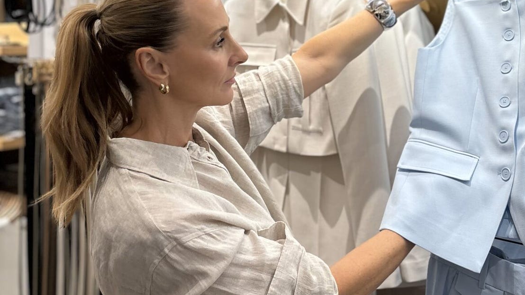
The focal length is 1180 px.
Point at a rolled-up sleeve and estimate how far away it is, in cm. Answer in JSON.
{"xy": [239, 288], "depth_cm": 176.3}
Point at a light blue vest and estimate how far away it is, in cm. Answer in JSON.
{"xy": [511, 130], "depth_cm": 198.2}
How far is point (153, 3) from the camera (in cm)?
178.7
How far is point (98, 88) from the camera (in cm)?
181.4
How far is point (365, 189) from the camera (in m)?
2.340
